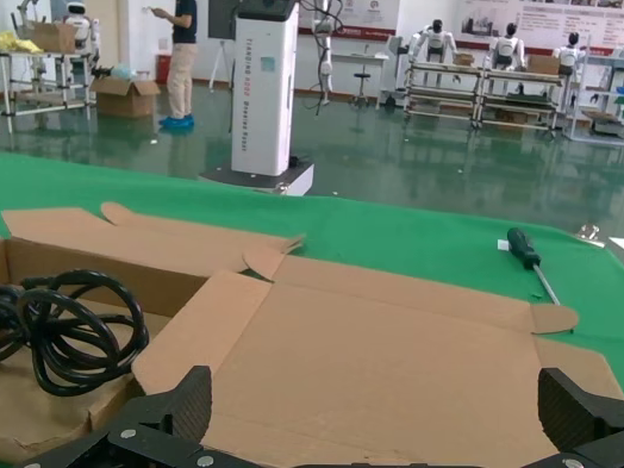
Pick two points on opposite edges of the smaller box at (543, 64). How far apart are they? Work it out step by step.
Actual size ≈ 36.2 cm
Edge pixels: (529, 63), (559, 66)
Size in pixels = √((559 − 529)² + (66 − 63)²) = 30 px
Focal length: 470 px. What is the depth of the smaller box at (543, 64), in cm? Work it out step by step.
Depth = focal length × actual size ÷ size in pixels = 470 × 36.2 ÷ 30 = 567.1 cm
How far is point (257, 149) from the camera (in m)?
2.61
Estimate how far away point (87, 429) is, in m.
0.27
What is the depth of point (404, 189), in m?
3.56
